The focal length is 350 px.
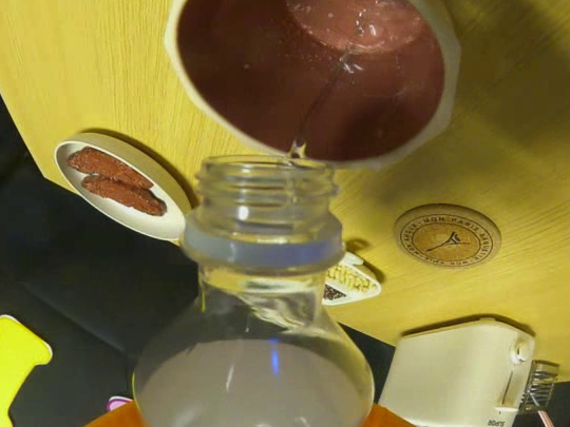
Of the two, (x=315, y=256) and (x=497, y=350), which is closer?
(x=315, y=256)

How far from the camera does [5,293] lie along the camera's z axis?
54.2 centimetres

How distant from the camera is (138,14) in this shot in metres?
0.183

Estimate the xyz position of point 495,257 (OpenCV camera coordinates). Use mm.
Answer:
(193, 39, 272)

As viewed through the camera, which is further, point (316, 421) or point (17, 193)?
point (17, 193)

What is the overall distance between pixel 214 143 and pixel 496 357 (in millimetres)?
392

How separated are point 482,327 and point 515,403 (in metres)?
0.118

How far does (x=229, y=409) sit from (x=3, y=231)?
832mm

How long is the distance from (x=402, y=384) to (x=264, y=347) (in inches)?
17.45

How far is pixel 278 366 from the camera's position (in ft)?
0.247

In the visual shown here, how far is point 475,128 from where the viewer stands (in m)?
0.180

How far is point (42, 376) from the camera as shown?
47.8 cm

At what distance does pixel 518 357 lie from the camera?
29.8 cm

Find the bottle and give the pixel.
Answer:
(254, 366)

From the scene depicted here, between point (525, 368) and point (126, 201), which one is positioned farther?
point (126, 201)

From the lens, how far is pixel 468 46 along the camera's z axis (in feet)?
0.452

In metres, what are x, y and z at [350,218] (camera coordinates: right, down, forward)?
(0.059, 0.005, 0.306)

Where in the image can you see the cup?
[307, 55]

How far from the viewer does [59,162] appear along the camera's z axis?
0.379 meters
